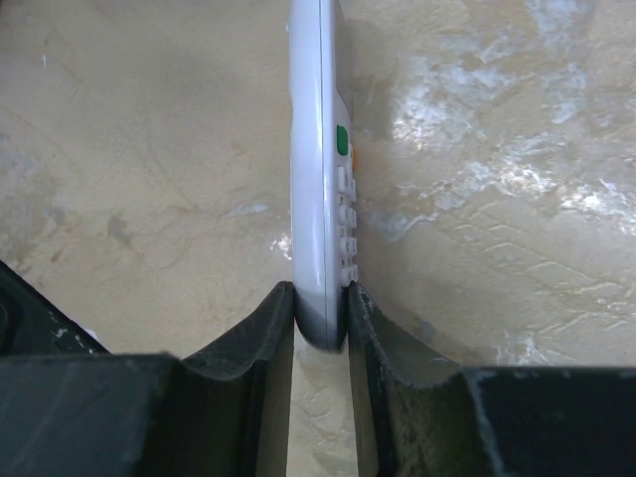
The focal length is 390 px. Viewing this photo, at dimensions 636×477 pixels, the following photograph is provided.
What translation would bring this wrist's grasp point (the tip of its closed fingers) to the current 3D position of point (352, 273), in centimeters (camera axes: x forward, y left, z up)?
(0.0, -1.1, 0.7)

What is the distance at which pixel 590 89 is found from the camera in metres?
0.138

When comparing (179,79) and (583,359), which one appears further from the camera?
(179,79)

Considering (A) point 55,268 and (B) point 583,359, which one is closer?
(B) point 583,359

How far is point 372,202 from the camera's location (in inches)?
6.69

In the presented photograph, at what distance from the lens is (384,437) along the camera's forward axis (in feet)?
0.209

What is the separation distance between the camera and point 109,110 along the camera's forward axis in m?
0.234

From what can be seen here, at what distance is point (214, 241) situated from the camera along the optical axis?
20.3 cm

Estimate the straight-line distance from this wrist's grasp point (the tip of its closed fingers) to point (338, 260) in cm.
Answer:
2.2

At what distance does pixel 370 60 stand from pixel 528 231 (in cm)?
9.8

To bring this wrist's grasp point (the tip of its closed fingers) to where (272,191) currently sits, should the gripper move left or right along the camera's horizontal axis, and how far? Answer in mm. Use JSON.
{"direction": "left", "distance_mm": 24}

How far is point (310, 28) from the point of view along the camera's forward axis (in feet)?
0.413

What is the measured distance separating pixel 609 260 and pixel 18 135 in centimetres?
35.1

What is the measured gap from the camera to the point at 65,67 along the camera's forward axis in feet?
0.820

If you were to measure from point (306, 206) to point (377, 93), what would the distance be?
0.235 ft

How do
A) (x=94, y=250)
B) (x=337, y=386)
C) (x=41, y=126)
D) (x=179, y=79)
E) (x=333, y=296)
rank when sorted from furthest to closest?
(x=41, y=126), (x=94, y=250), (x=179, y=79), (x=337, y=386), (x=333, y=296)

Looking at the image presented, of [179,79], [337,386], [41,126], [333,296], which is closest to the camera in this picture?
[333,296]

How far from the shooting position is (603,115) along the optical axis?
137 mm

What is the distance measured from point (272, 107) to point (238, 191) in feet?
0.146

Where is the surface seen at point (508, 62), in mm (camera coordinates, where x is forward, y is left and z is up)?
(149, -70, 70)

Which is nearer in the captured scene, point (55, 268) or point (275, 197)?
point (275, 197)

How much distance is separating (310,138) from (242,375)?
8.6 centimetres

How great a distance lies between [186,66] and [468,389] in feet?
0.740

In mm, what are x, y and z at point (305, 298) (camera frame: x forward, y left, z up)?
(133, 7, -18)

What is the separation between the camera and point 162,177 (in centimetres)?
21.7

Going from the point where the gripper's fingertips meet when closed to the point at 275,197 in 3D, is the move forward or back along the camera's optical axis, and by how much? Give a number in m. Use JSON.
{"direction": "forward", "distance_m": 0.039}

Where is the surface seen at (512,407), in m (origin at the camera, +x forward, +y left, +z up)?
(0.032, -0.015, -0.013)
